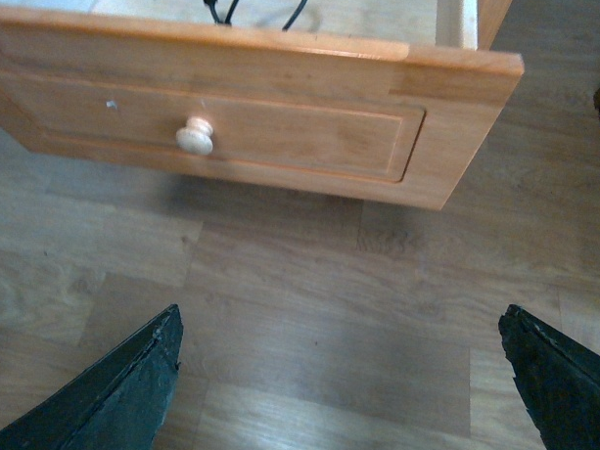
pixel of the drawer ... (282, 135)
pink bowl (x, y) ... no pink bowl in this image
